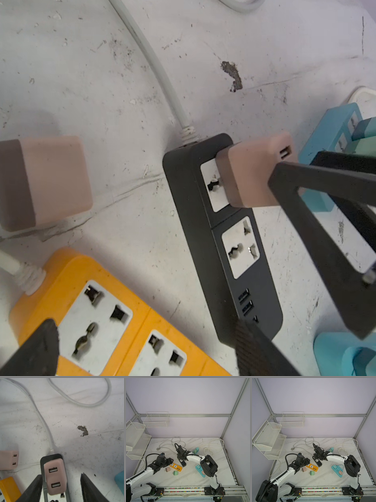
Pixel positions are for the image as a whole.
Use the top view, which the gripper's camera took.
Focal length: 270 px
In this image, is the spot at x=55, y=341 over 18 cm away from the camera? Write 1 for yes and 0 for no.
0

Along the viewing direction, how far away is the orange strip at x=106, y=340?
13.9 cm

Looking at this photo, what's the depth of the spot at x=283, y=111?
32.7 cm

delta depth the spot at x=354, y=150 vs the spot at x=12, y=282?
19.2 cm

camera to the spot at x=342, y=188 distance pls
13.6 cm

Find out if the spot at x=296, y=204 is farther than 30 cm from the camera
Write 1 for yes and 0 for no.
0

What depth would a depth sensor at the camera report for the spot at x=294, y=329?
30.8 cm

